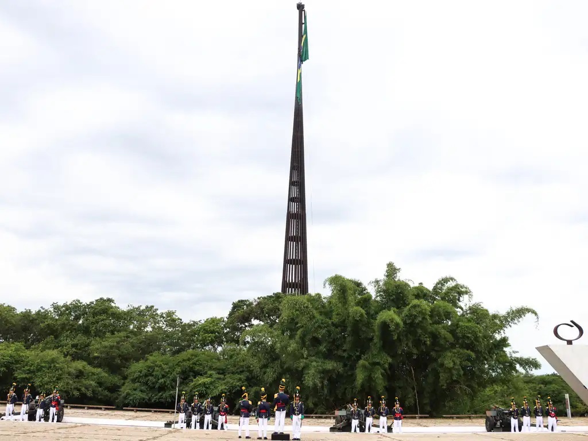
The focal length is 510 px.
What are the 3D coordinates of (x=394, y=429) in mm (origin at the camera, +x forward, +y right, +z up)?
(18531, 3634, -7527)

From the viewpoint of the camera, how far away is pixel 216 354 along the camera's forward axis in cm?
3606

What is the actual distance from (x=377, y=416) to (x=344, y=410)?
208 inches

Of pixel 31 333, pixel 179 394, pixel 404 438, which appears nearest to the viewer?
pixel 404 438

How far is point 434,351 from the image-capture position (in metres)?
25.5

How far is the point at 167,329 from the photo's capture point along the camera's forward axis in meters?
41.9

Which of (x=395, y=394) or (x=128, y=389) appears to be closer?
(x=395, y=394)

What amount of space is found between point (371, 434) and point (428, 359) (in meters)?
11.8

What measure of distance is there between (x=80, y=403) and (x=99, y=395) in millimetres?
1304

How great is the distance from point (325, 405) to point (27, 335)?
2522 centimetres

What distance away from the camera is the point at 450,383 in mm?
25562

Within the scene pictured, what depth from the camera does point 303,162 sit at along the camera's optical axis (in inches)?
2039

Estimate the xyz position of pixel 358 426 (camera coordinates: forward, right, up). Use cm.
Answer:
(1822, 227, -730)

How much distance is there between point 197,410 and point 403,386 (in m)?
11.5

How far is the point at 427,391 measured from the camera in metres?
25.7

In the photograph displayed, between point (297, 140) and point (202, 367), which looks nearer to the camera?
point (202, 367)

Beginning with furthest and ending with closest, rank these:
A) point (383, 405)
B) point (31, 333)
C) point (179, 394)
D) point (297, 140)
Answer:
1. point (297, 140)
2. point (31, 333)
3. point (179, 394)
4. point (383, 405)

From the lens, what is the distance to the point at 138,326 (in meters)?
40.3

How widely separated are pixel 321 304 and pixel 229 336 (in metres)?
16.1

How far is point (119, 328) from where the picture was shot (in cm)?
3944

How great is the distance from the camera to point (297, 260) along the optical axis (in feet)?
160

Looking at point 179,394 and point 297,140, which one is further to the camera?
point 297,140

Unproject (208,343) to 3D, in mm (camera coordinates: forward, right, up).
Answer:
(41281, -6850, -9894)
